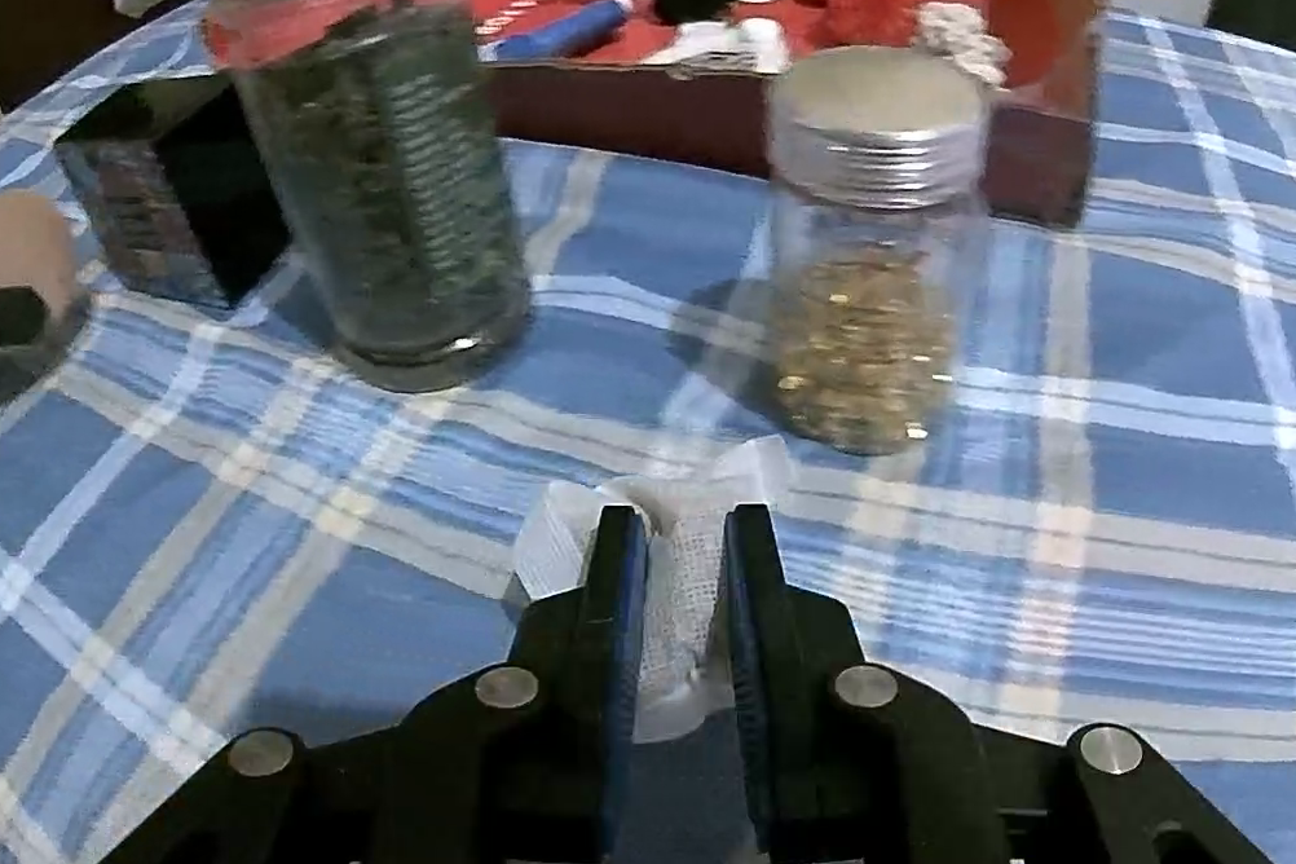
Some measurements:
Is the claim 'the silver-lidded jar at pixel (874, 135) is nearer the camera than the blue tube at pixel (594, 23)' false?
no
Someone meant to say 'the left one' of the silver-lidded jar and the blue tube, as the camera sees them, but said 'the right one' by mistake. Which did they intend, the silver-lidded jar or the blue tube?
the blue tube
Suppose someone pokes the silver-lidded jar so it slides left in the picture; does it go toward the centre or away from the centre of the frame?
toward the centre
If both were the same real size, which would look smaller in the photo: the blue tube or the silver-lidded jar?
the blue tube
